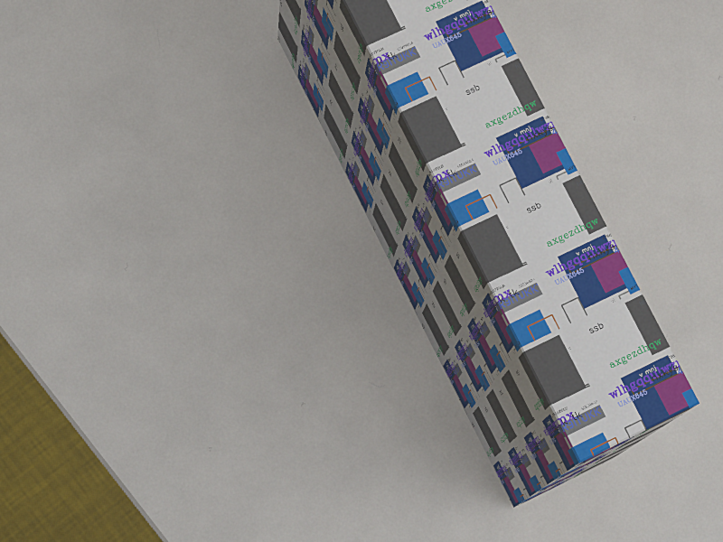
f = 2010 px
Q1. At what distance from the camera does pixel (79,32) appear in m? Number only.
A1. 1.090

Q2. How far from the camera would you say pixel (549,489) is in m? Number only.
A2. 1.039

Q3. Could you estimate how far pixel (545,98) is from the camera in m? Number only.
A3. 1.098

Q4. Give me the range from the camera to pixel (411,298). Measure in m. Number only.
A4. 1.059

Q5. Give the 3D distance separating pixel (366,154) and pixel (549,489). Measure in m. Number only.
A5. 0.200

Q6. Which lies at a shorter distance from the camera: pixel (547,432) or pixel (476,519)?
A6. pixel (547,432)

Q7. how far away is pixel (411,298) from pixel (79,32)
Measure in m. Number only.
A7. 0.232

